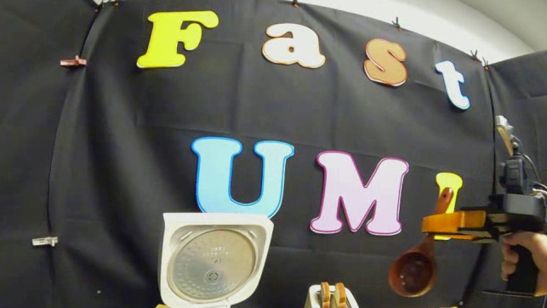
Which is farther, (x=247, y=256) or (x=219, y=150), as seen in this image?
(x=219, y=150)

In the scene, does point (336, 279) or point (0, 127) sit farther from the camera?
point (336, 279)

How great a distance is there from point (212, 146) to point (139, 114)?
0.966 feet

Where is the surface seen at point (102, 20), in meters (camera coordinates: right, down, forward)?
(-0.680, -0.703, 0.884)

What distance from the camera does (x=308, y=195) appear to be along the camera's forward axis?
896 mm

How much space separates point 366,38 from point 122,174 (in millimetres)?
1143

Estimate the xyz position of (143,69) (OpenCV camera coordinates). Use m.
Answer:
(-0.457, -0.374, 0.883)

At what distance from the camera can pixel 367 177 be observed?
936mm

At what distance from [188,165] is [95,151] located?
0.348 m

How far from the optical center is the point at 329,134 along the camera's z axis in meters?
0.944

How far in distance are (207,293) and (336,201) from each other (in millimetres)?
558

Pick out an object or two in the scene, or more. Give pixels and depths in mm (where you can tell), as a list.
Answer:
- white toaster (333, 305): 579 mm
- wooden spoon (419, 256)

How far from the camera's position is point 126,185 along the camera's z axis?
0.798 m

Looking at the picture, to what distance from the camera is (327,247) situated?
875 millimetres

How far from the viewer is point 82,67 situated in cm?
83.4

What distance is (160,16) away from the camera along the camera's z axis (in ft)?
3.052

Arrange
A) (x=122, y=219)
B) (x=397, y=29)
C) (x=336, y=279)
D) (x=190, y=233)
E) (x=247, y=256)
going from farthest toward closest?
(x=397, y=29) > (x=336, y=279) > (x=122, y=219) > (x=247, y=256) > (x=190, y=233)

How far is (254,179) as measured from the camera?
87.7cm
